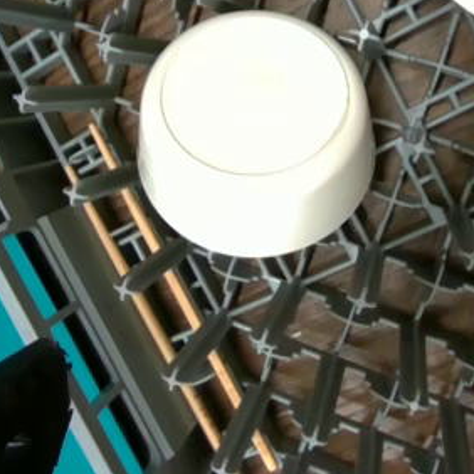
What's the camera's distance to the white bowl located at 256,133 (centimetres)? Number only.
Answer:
22.5
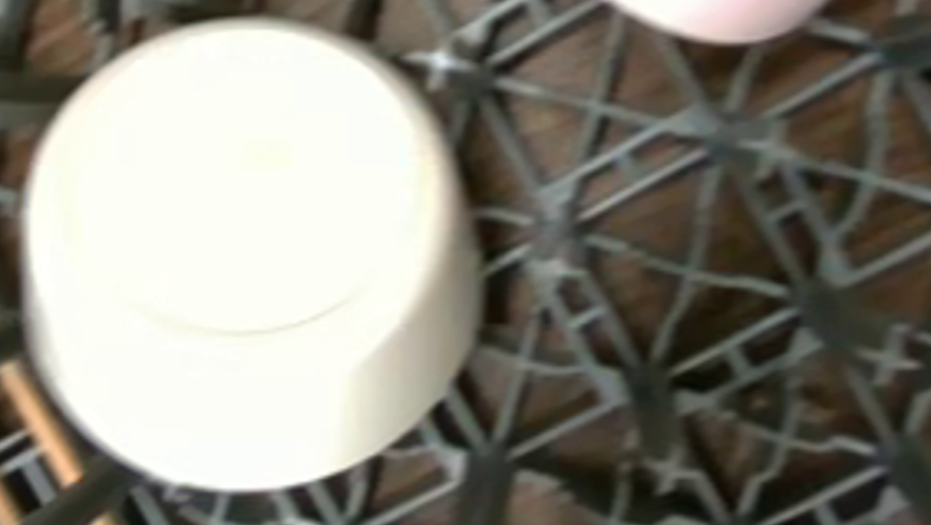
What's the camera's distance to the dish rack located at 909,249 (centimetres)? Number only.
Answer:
29.7
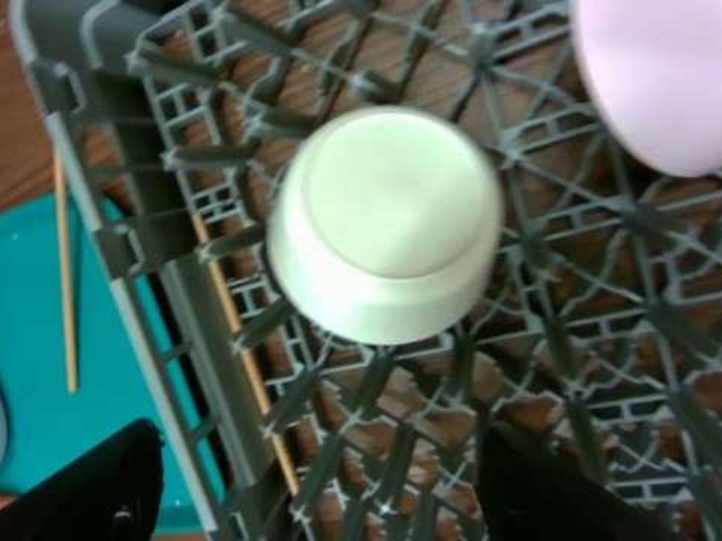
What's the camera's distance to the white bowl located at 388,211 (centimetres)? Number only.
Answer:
21.1
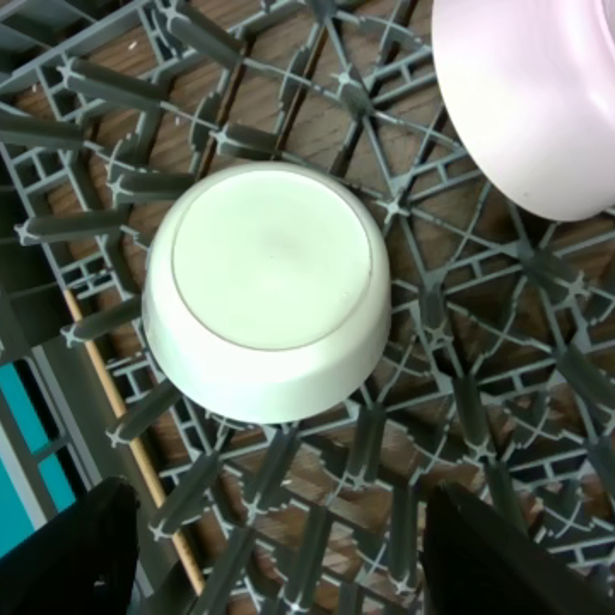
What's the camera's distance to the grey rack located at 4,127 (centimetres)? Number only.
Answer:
26.1
